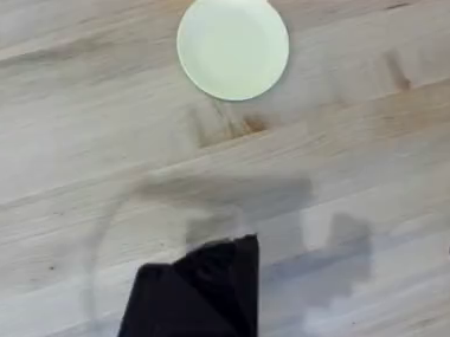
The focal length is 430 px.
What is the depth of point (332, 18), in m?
0.461
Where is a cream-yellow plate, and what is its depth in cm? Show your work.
Position in the image: (231, 32)
Edges: (178, 49), (288, 49)
Apparent size = 288 - 178 = 110 px
Physical size ~ 11.3 cm
Depth = focal length * physical size / apparent size = 430 * 11.3 / 110 = 44.2 cm
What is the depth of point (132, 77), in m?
0.440
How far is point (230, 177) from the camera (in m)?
0.451
